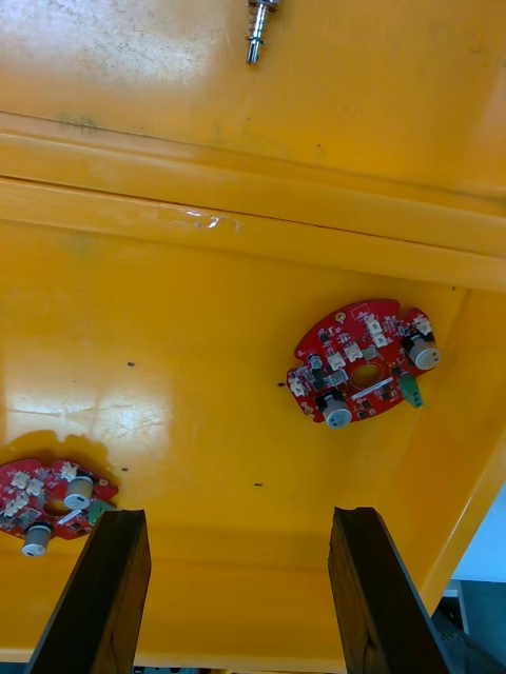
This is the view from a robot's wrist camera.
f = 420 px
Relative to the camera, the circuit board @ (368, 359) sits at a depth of 0.249 m.
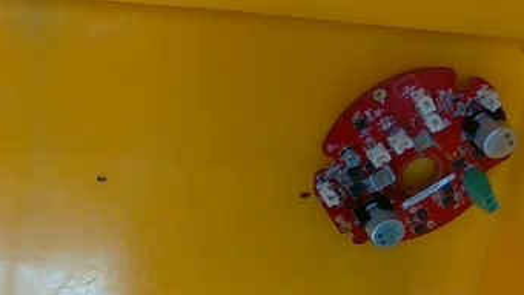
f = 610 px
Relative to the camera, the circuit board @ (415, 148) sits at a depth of 0.269 m.
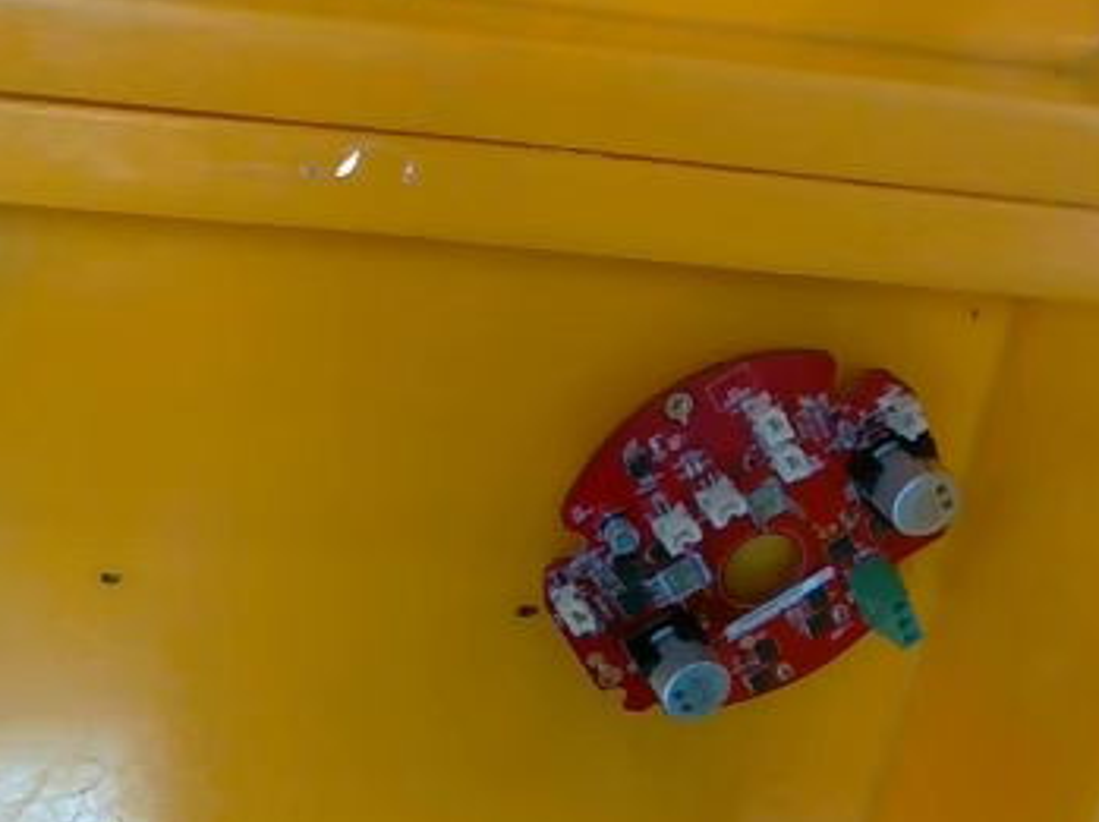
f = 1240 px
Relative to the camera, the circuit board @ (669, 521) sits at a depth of 0.264 m.
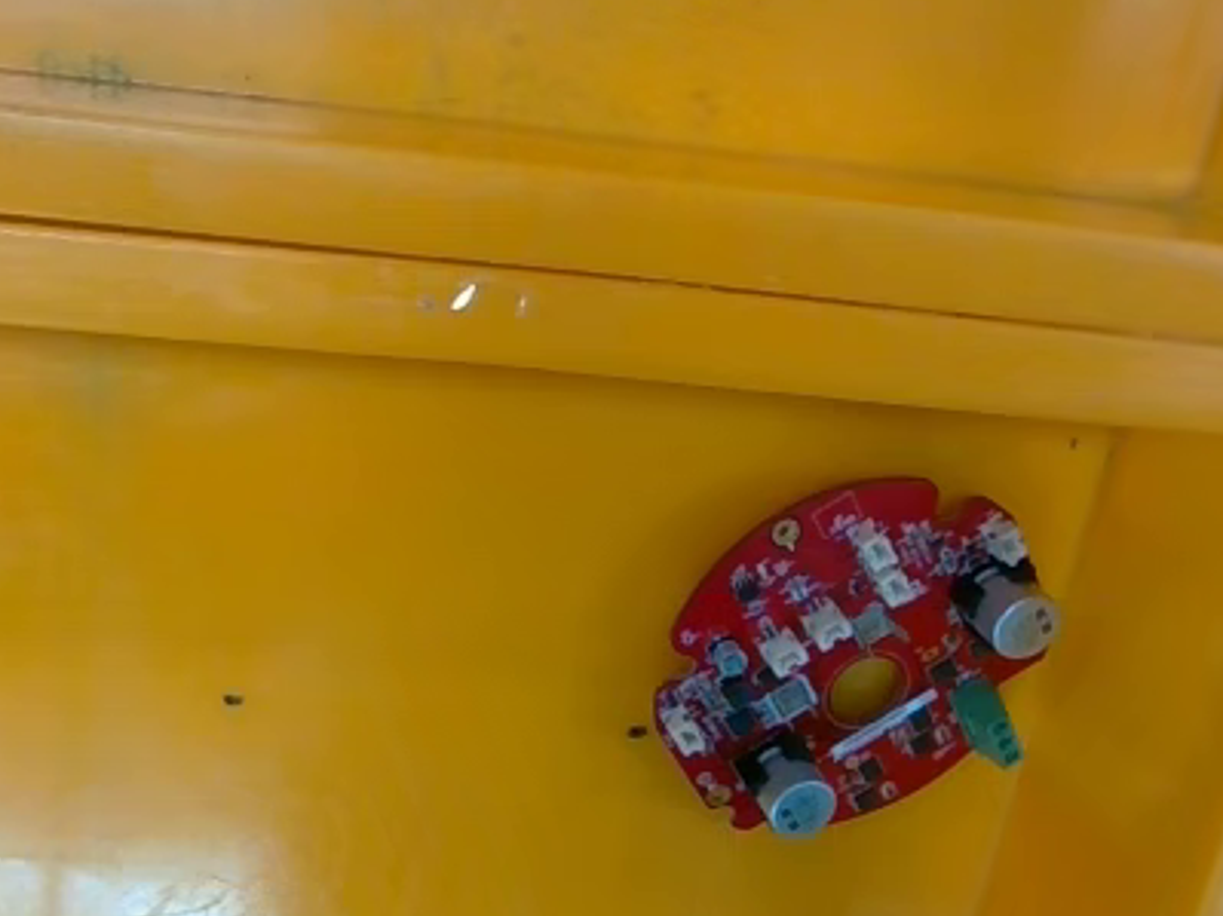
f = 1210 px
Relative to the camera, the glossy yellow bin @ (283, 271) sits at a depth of 0.180 m.
